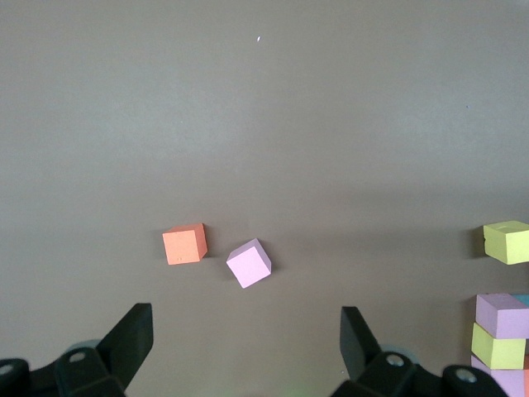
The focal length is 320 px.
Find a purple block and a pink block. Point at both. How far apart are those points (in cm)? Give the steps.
Purple block: pixel (502, 314), depth ≈ 58.0 cm
Pink block: pixel (249, 262), depth ≈ 57.9 cm
Offset in the image plane ≈ 47.2 cm
Depth offset = 58.0 − 57.9 = 0.1 cm
Straight-line distance = √(offset in the image plane² + depth offset²) = √(47.2² + 0.1²) = 47.2 cm
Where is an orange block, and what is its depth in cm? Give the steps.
Location: (184, 241)
Edge pixels: (165, 247), (205, 241)
Size in the image = √((205 − 165)² + (247 − 241)²) = 40 px
True size ≈ 7.5 cm
Distance = focal length × true size ÷ size in the image = 320 × 7.5 ÷ 40 = 60.0 cm
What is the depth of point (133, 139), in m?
0.61
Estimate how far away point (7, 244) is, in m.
0.65
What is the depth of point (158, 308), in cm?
66.6
